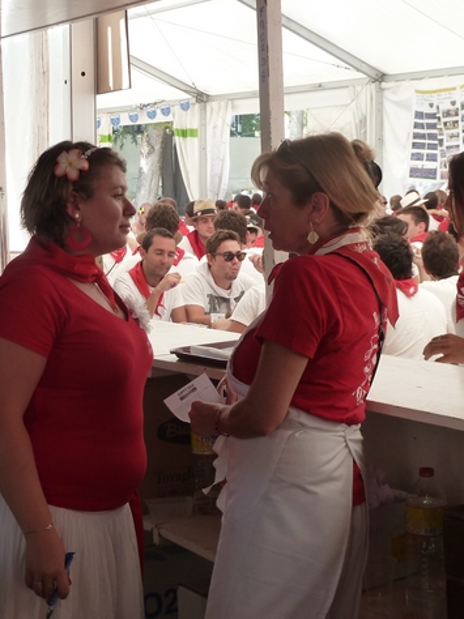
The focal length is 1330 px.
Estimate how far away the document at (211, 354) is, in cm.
355.0
